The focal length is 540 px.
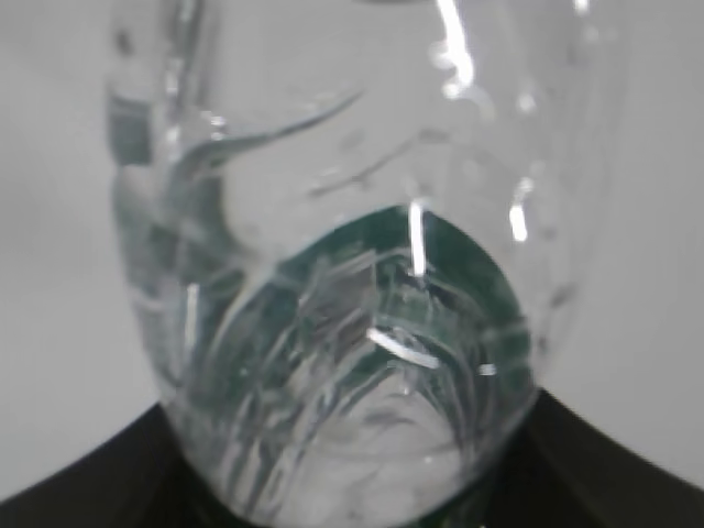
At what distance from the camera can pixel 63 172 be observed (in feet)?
1.06

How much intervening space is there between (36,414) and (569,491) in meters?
0.38

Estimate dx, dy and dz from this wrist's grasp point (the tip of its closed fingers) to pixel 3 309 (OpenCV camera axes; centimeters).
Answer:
(-20.5, 1.3, 19.9)

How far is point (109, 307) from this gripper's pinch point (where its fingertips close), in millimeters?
317

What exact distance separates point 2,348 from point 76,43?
18.5cm

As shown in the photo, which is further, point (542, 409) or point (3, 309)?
point (3, 309)

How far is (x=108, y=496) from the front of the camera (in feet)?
0.21

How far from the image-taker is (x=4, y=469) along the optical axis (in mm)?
349

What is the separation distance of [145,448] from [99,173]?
0.997 feet

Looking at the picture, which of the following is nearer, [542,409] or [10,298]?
[542,409]

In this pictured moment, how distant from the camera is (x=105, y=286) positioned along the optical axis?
14.85 inches

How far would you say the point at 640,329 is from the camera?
0.36m

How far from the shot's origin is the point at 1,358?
0.33 m

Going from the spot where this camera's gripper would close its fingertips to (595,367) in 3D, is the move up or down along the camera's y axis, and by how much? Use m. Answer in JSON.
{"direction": "down", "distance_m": 0.059}

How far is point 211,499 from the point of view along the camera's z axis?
90mm

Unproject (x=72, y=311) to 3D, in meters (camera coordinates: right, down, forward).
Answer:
(-0.188, 0.045, 0.361)

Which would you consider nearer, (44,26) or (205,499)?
(205,499)

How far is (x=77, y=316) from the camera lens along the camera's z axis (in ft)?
1.20

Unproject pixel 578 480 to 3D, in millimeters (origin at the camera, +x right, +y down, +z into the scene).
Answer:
(28, 30, 69)

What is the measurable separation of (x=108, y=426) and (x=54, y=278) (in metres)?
0.14

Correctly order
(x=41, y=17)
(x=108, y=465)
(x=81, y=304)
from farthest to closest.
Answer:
(x=81, y=304) → (x=41, y=17) → (x=108, y=465)

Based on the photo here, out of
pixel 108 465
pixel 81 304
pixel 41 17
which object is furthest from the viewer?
pixel 81 304

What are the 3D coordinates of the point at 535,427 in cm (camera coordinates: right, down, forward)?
(2.7, 2.8, 8.3)

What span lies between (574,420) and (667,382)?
1.097 ft

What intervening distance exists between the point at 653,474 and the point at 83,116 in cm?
33.9

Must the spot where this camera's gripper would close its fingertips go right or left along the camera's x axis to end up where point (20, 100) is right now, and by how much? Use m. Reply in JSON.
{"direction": "left", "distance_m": 0.178}

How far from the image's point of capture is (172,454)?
0.243ft
